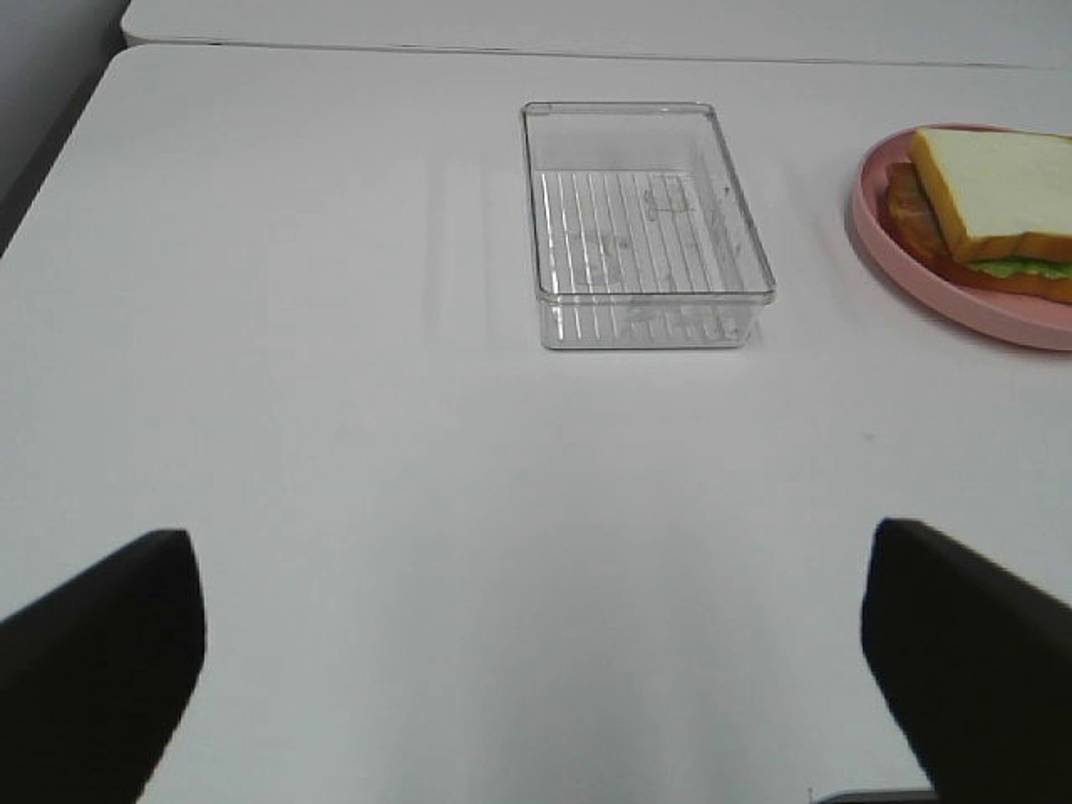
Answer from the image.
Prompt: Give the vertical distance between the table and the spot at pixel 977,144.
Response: 1.8 inches

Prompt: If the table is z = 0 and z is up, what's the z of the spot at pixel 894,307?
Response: 0.0 inches

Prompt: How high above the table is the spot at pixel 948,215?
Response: 1.3 inches

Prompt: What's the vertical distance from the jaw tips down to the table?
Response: 9.6 inches

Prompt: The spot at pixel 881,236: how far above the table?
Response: 1.0 inches

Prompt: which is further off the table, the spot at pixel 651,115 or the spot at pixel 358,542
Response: the spot at pixel 651,115

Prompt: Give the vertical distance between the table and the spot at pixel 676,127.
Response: 1.3 inches

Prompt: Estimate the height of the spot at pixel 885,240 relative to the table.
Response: 1.0 inches

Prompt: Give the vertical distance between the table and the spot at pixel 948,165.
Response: 1.7 inches

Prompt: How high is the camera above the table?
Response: 14.1 inches

